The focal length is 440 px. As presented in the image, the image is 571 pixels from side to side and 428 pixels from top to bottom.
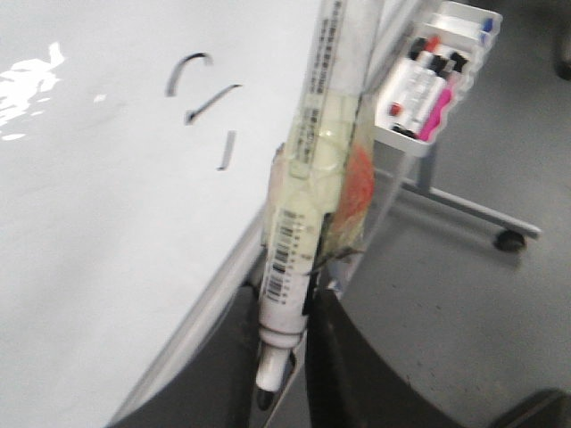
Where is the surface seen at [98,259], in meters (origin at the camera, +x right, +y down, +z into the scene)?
(-0.105, 0.035, 0.248)

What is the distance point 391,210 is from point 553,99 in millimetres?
656

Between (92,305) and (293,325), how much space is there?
0.599 ft

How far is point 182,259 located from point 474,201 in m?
1.15

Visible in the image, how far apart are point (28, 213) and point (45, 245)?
1.9 cm

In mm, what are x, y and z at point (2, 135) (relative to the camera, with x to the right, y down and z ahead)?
(-139, -30, 218)

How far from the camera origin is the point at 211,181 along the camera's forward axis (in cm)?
29.3

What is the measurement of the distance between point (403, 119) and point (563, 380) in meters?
0.81

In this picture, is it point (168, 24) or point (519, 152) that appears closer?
point (168, 24)

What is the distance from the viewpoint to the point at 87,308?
0.804 feet

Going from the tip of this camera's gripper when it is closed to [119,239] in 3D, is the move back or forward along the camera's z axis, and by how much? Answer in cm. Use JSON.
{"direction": "forward", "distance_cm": 13.9}

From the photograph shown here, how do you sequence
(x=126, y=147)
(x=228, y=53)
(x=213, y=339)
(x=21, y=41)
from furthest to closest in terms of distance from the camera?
(x=228, y=53) > (x=126, y=147) > (x=21, y=41) > (x=213, y=339)

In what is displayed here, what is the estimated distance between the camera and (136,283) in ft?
0.86

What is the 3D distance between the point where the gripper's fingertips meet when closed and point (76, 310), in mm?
172

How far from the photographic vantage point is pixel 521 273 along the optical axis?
112.9 cm

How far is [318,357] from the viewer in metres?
0.09

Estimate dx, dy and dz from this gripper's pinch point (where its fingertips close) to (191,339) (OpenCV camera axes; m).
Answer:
(-0.060, 0.058, 0.164)

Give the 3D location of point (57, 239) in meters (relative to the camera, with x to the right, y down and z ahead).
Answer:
(-0.121, 0.023, 0.235)

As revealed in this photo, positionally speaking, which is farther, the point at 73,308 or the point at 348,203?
the point at 73,308

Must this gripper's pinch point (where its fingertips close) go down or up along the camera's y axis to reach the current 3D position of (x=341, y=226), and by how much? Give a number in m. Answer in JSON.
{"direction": "up", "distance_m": 0.026}

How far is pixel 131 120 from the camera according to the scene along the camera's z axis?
259 mm

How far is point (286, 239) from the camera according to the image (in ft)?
0.33

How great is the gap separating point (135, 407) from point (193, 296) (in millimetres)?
70

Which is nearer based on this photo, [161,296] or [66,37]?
[66,37]

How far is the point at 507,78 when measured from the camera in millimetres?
1483

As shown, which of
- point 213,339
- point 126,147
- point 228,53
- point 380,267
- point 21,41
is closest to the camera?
point 213,339

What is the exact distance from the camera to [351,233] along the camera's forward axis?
114 millimetres
